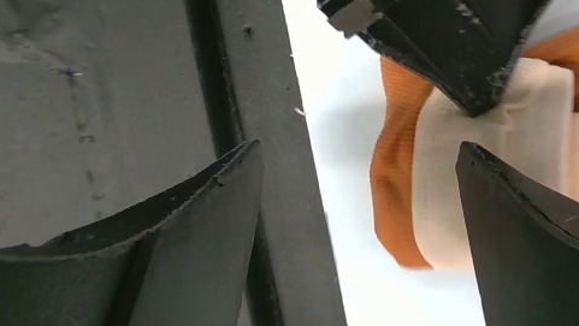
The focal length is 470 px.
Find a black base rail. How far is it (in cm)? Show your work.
Location: (248, 47)
Edges: (237, 101), (298, 89)
Span in pixels = sqrt((298 - 237)**2 + (101 - 89)**2) = 62 px
Physical span ~ 3.0 cm
Distance from the camera = focal length * physical span / span in pixels = 470 * 3.0 / 62 = 22.7 cm
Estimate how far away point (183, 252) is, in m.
0.084
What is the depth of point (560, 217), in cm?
8.5
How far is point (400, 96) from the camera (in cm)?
19.3
